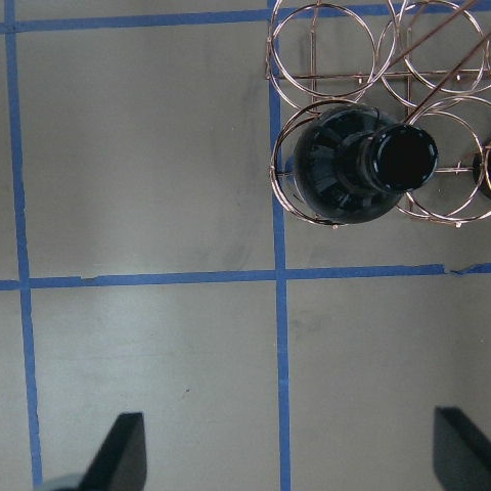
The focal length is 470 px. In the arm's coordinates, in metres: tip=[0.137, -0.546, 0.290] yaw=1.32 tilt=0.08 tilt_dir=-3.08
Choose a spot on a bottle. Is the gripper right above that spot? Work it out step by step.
Bottle: at (358, 159)
Spot straight below the gripper: (273, 303)
Gap right in the image: about 0.035 m
Gap up in the image: about 0.095 m
Image right, in the arm's axes = (cos(yaw), sin(yaw)) = (cos(1.32), sin(1.32)) = (0.248, 0.969)
Image up, in the arm's axes = (-sin(yaw), cos(yaw)) = (-0.969, 0.248)
Move = gap right * image right + gap up * image up = 0.035 * (0.248, 0.969) + 0.095 * (-0.969, 0.248) = (-0.083, 0.057) m
New position = tip + move = (0.137, -0.546) + (-0.083, 0.057) = (0.054, -0.489) m
Length of the move = sqrt((-0.083)^2 + 0.057^2) = 0.101 m
Lined up (within 0.02 m)? 0.101 >= 0.02, so no
